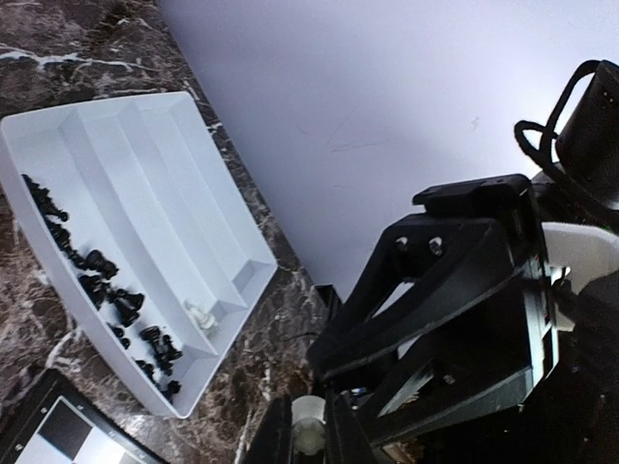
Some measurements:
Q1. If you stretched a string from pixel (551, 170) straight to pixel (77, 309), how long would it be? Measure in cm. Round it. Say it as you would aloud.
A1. thirty-two centimetres

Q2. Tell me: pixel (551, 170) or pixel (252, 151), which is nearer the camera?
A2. pixel (551, 170)

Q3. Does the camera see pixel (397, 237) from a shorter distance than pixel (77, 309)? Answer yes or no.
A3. yes

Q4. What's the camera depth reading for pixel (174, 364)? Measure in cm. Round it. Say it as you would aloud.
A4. twenty-eight centimetres

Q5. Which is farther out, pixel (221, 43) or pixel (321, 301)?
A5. pixel (321, 301)

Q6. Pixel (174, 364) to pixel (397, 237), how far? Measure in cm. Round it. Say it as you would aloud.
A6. twenty-four centimetres

